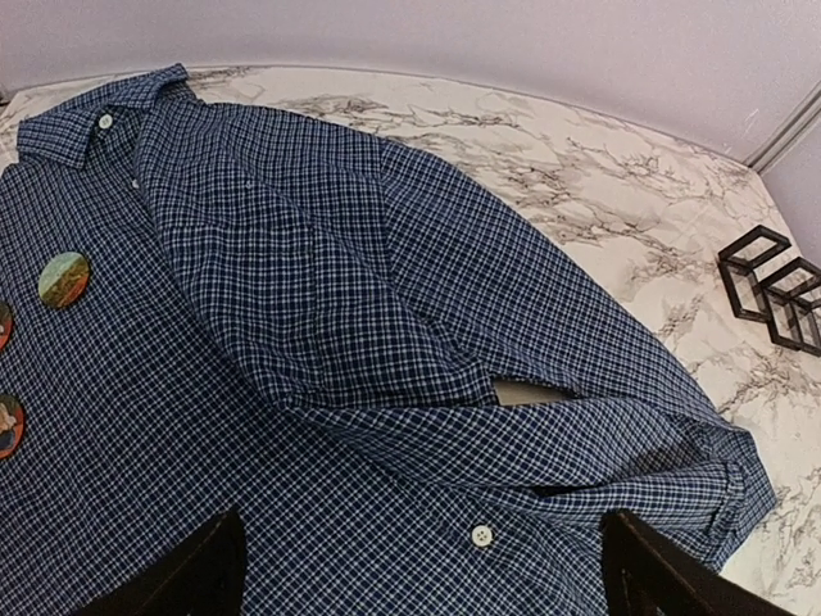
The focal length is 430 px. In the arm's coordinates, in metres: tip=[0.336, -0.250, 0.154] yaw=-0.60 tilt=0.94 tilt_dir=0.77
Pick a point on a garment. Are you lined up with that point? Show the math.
Garment: at (309, 302)
Spot straight below the gripper: (357, 531)
Gap right in the picture ≈ -0.035 m
Gap up in the picture ≈ 0.125 m
Picture right, in the arm's axes = (cos(yaw), sin(yaw)) = (cos(-0.60), sin(-0.60)) = (0.825, -0.565)
Picture up, in the arm's axes = (-sin(yaw), cos(yaw)) = (0.565, 0.825)
Move = gap right × picture right + gap up × picture up = -0.035 × (0.825, -0.565) + 0.125 × (0.565, 0.825) = (0.042, 0.123) m
New position = tip + move = (0.336, -0.250) + (0.042, 0.123) = (0.378, -0.127) m
Distance to move = √(0.042² + 0.123²) = 0.130 m
Lined up (within 0.02 m)? 0.130 ≥ 0.02, so no
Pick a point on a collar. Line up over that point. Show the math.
Collar: at (64, 137)
Spot straight below the gripper: (357, 531)
Gap right in the picture ≈ -0.270 m
Gap up in the picture ≈ 0.258 m
Picture right, in the arm's axes = (cos(yaw), sin(yaw)) = (cos(-0.60), sin(-0.60)) = (0.825, -0.565)
Picture up, in the arm's axes = (-sin(yaw), cos(yaw)) = (0.565, 0.825)
Move = gap right × picture right + gap up × picture up = -0.270 × (0.825, -0.565) + 0.258 × (0.565, 0.825) = (-0.077, 0.365) m
New position = tip + move = (0.336, -0.250) + (-0.077, 0.365) = (0.259, 0.115) m
Distance to move = √((-0.077)² + 0.365²) = 0.373 m
Lined up before moving (within 0.02 m)? 0.373 ≥ 0.02, so no
